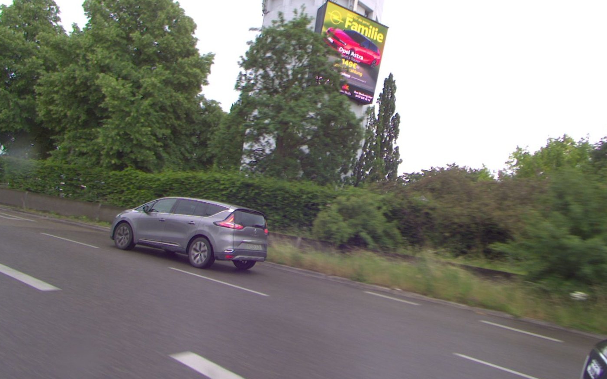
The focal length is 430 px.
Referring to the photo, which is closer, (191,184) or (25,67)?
(191,184)

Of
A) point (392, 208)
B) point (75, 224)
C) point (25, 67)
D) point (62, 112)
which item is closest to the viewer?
point (392, 208)

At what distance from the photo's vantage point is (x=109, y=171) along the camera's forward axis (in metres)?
21.3

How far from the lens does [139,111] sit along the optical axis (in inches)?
829

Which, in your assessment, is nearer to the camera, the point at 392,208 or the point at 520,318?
the point at 520,318

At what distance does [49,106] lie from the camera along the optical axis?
78.0 ft

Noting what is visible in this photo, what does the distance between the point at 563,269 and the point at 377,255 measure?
5.78m

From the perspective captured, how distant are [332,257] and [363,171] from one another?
107 feet

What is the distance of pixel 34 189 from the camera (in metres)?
22.6

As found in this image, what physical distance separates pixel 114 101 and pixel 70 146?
390 cm

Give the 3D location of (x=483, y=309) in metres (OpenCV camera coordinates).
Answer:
(4.34, 2.77, 9.89)

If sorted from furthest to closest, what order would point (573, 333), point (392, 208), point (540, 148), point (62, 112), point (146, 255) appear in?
point (540, 148), point (62, 112), point (392, 208), point (146, 255), point (573, 333)

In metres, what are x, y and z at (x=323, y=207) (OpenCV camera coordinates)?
(0.84, 0.74, 17.69)

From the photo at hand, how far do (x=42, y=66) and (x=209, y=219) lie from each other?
826 inches

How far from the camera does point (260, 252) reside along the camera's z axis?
10.3m

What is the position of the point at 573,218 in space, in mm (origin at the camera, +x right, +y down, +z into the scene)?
(6535, 661, 9932)

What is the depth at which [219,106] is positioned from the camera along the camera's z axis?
26.5 meters

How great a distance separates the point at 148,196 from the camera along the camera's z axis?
64.4 ft

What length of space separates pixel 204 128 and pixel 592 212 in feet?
65.9

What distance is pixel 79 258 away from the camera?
9293 millimetres

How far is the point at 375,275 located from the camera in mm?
11803

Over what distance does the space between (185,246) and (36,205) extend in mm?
14818
